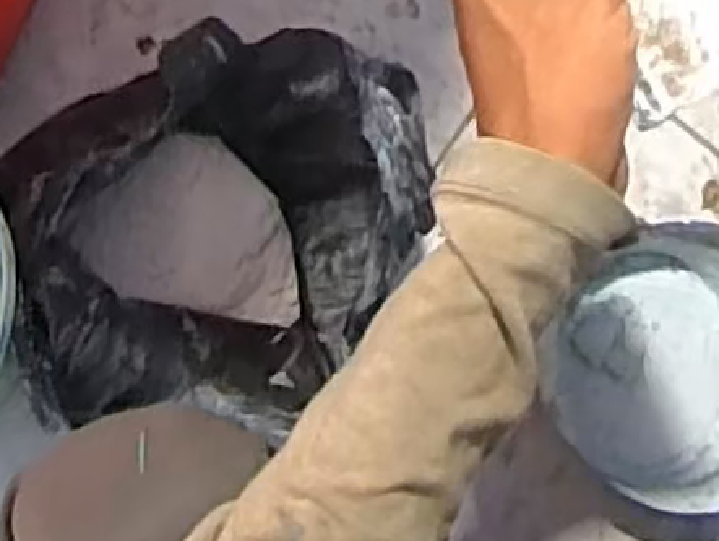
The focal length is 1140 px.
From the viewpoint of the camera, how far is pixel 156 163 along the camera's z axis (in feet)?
2.282

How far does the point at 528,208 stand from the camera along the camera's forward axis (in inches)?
13.15

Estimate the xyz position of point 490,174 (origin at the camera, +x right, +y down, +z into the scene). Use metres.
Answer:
(0.040, -0.029, 0.345)

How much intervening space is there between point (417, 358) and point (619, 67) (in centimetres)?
10.4

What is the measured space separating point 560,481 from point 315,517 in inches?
19.02

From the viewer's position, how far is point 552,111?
337mm

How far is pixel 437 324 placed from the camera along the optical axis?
34.2 cm

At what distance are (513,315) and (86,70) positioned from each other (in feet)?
1.540

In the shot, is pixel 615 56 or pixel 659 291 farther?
pixel 659 291

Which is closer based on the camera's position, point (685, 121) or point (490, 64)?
point (490, 64)

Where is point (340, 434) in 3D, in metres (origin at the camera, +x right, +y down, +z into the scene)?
(-0.006, 0.050, 0.348)

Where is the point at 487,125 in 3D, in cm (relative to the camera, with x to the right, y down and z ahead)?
(3.9, -4.4, 34.9)

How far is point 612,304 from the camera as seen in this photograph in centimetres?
78.4

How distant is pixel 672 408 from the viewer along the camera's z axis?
0.809 meters

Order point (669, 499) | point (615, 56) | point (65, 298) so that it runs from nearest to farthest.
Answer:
point (615, 56) < point (65, 298) < point (669, 499)

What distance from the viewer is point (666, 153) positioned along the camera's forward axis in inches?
32.40

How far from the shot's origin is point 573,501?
79.7 centimetres

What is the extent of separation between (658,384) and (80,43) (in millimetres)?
458

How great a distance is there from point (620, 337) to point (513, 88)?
0.475m

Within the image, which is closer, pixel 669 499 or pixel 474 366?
pixel 474 366

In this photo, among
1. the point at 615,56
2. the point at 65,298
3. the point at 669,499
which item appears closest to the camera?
the point at 615,56

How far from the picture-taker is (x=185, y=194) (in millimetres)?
714

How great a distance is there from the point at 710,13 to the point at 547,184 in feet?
0.277
